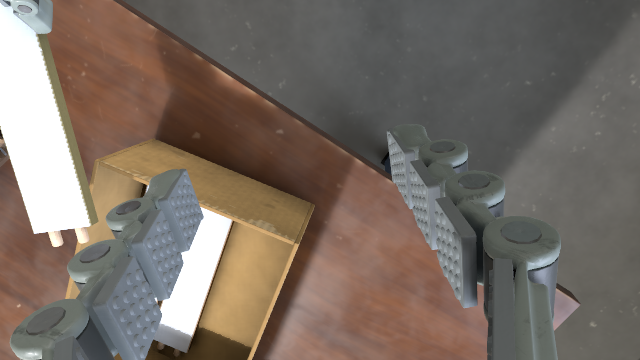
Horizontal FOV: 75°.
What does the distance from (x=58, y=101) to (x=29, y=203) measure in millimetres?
84

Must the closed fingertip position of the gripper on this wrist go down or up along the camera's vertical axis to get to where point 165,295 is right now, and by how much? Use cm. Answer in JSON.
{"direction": "down", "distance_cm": 3.0}

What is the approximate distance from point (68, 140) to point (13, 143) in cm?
4.1

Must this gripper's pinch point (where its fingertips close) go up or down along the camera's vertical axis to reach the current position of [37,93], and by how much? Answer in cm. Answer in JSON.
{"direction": "up", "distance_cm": 6.7}

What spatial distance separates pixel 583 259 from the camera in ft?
4.035

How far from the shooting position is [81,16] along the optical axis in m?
0.428

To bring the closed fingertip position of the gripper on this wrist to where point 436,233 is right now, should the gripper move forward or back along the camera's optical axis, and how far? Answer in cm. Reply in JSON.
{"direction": "back", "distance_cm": 3.9}

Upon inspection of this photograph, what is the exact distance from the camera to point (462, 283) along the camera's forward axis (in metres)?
0.099

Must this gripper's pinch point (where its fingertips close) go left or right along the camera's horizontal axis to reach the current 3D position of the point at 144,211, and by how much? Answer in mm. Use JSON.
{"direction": "left", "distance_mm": 45}

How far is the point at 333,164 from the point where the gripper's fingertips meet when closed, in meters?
0.290

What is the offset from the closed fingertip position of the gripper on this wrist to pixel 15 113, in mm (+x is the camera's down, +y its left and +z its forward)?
(-53, 214, 161)

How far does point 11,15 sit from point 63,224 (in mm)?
155

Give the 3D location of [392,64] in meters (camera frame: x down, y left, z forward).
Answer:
(-0.315, -0.197, 1.145)

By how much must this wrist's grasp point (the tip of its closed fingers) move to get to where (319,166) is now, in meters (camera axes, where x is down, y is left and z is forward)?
(-0.018, -0.009, 0.291)

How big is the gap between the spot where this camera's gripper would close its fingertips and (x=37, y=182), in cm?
26.9

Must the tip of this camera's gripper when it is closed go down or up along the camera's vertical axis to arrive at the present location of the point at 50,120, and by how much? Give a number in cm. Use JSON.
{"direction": "up", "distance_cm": 4.8}

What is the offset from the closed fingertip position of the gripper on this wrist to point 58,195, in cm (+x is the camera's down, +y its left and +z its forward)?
(0.8, 19.1, 17.5)

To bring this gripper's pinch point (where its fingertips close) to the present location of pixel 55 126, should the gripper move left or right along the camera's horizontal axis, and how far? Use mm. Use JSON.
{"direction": "left", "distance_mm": 186}

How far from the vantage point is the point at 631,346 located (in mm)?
1288

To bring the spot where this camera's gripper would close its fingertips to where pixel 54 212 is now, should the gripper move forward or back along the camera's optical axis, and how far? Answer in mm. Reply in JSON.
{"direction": "forward", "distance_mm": 178}
